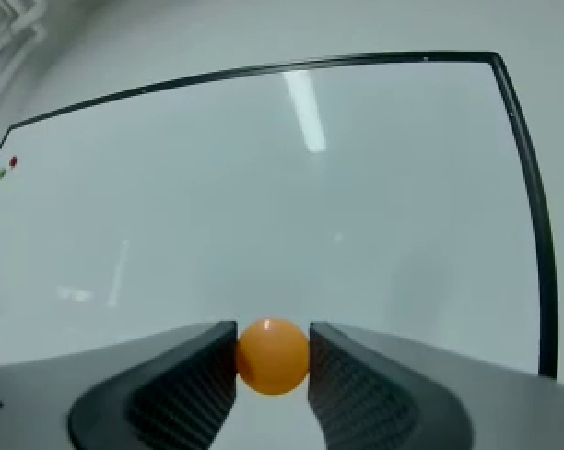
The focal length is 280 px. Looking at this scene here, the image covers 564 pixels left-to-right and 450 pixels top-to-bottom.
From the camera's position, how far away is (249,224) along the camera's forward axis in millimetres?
288

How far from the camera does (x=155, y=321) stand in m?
0.28

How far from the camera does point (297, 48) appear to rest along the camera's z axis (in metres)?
0.77

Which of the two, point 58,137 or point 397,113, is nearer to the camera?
point 397,113

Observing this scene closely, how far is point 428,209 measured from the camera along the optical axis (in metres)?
0.25

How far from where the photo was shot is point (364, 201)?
265 millimetres

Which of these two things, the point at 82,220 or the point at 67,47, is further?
the point at 67,47

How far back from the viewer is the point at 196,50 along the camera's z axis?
2.999ft

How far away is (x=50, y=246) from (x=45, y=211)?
0.08 m

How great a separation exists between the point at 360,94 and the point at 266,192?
0.530 feet

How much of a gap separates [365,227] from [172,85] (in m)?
0.37

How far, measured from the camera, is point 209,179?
31.9cm

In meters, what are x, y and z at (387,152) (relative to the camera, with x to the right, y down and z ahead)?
(0.110, -0.074, 0.273)

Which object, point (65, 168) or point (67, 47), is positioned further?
point (67, 47)

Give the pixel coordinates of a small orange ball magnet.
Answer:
(273, 355)

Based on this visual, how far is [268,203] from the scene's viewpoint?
29.0 cm

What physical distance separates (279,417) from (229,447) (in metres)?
0.06

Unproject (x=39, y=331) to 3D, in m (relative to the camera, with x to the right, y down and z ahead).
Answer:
(-0.350, 0.166, 0.320)
